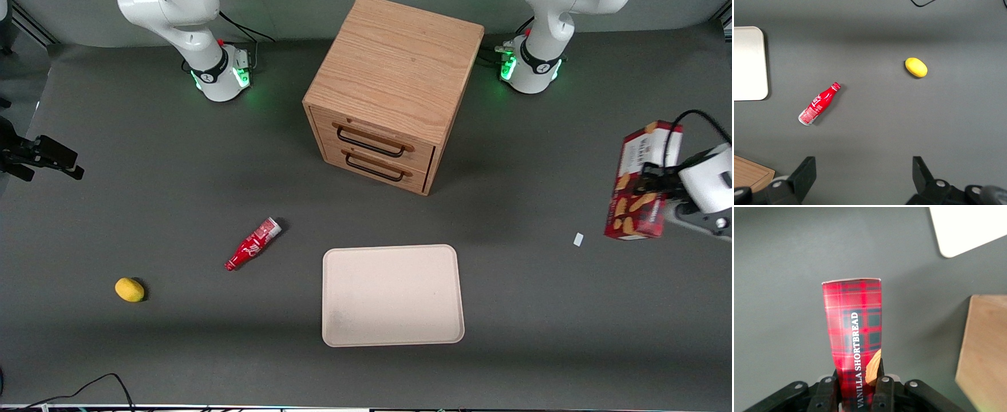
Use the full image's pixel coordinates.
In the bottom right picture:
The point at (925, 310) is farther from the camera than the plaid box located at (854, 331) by 46.2 cm.
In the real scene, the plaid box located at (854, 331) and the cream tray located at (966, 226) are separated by 55.2 cm, point to point.
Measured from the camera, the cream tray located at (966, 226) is 49.3 cm away.
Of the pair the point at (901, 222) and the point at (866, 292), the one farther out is the point at (901, 222).
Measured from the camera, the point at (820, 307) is 54.5 cm away.
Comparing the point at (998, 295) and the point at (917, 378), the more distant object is the point at (917, 378).
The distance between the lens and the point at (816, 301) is 53.6 cm.
